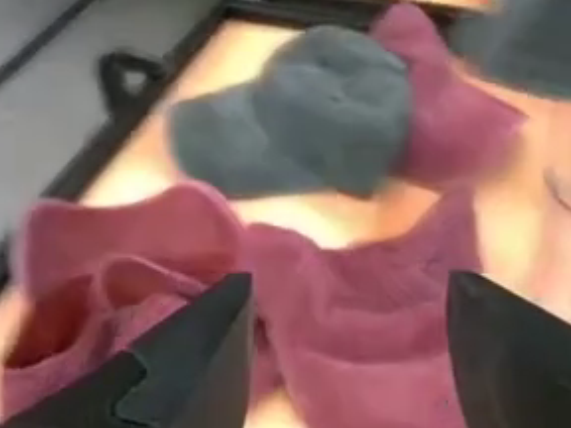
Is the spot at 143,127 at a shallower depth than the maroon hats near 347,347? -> No
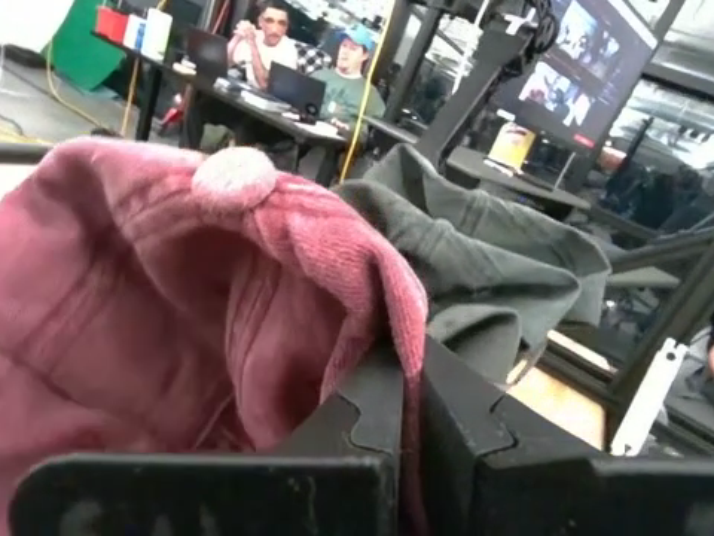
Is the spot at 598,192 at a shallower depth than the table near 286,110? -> No
